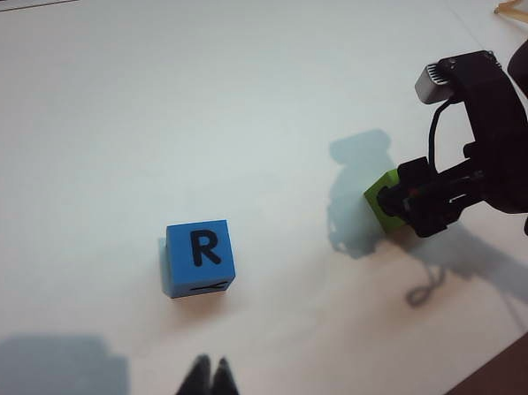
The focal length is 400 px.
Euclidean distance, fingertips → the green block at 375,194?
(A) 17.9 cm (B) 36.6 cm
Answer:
B
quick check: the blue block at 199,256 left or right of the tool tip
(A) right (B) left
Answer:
B
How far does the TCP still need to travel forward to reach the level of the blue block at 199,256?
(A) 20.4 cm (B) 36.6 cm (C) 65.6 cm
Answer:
A
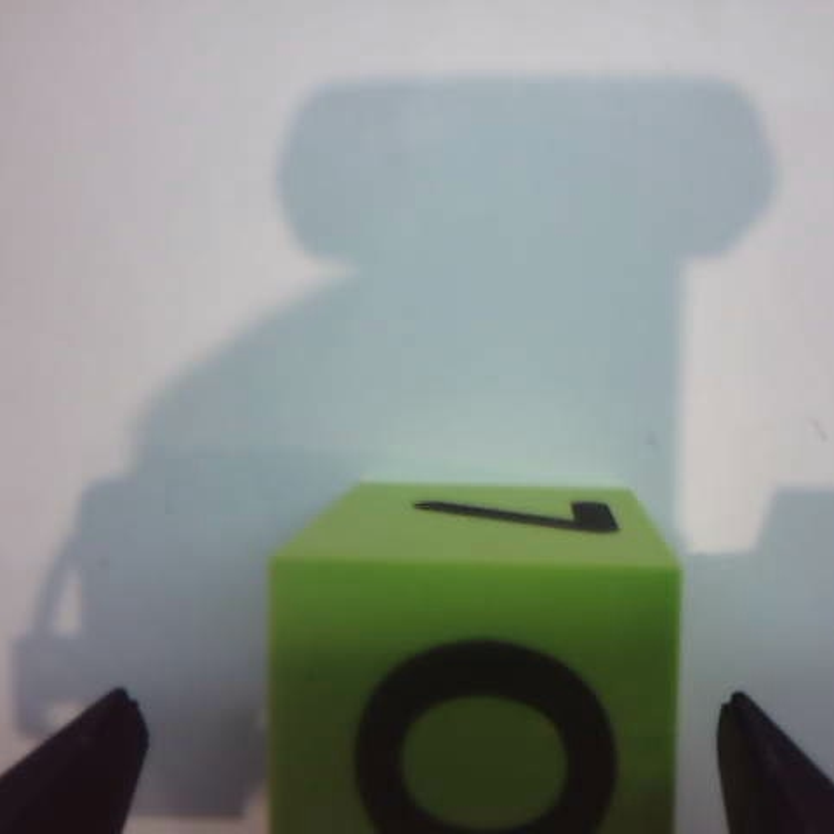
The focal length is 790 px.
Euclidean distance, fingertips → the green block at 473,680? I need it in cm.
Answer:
0.7 cm
